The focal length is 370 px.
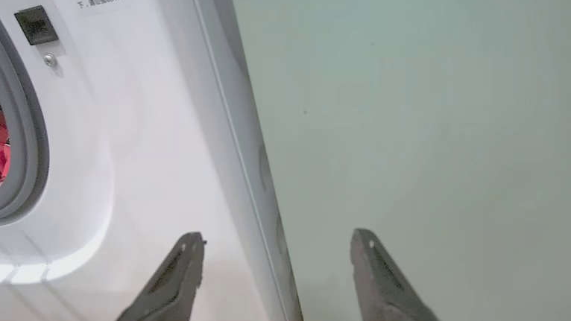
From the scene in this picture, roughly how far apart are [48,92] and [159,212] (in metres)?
0.125

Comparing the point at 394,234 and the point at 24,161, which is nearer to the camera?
the point at 394,234

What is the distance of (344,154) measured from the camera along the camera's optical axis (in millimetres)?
249

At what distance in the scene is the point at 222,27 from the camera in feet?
0.710

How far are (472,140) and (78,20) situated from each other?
251 millimetres

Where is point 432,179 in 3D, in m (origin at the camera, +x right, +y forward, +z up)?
(0.102, 0.252, -0.014)

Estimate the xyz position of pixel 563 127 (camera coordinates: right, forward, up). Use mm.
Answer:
(168, 220, 20)

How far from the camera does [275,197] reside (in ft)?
0.979

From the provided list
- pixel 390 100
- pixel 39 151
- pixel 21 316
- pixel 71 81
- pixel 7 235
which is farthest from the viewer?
pixel 21 316

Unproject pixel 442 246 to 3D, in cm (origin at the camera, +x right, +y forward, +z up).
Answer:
(12.5, 28.8, -6.9)

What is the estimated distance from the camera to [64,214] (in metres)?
0.350

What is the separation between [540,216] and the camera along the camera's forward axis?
260 mm

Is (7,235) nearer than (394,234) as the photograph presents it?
No

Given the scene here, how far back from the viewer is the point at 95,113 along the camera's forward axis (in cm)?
26.9

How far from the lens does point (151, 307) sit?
0.235 feet

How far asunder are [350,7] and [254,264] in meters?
0.233

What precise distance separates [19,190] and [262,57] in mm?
284

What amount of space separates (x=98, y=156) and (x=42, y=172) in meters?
0.079

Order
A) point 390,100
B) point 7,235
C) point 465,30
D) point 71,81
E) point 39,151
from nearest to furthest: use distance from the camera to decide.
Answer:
point 465,30 < point 390,100 < point 71,81 < point 39,151 < point 7,235

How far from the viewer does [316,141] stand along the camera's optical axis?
24.5cm

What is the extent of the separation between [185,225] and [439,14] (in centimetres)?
23.9

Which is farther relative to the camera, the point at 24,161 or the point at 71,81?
the point at 24,161

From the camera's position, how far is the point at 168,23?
21.0cm
